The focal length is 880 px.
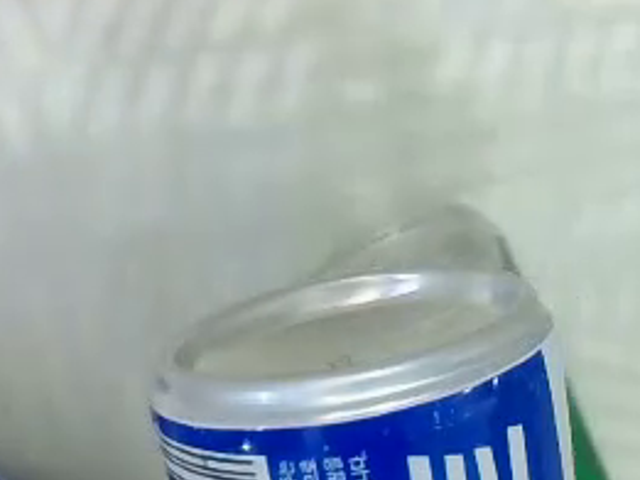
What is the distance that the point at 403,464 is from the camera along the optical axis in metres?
0.085

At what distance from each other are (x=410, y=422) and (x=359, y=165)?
0.135 metres

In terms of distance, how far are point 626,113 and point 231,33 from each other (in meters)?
0.100

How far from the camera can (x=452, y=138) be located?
21.5cm

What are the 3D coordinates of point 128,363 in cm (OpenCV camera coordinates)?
(-4.8, 3.0, 21.7)

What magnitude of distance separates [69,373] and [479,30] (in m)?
0.132

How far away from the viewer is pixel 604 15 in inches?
8.39

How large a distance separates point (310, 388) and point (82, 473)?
155mm

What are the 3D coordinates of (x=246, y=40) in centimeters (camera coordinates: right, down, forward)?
(-1.8, -4.8, 20.8)

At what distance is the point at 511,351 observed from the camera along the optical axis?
0.088 metres

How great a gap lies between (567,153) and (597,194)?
14 millimetres

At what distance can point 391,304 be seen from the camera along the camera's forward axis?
105 mm

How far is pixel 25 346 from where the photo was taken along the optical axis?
21.4 cm

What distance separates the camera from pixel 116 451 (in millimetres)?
221

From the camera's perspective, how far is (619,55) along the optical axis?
0.215 metres

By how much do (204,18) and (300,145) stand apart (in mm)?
38

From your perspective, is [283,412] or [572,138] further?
[572,138]

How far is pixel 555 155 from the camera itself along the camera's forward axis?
0.218m

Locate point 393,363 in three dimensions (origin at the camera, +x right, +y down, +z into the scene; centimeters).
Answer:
(0.7, 1.2, 8.7)

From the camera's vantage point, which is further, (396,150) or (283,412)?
(396,150)

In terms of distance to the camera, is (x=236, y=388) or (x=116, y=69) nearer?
(x=236, y=388)
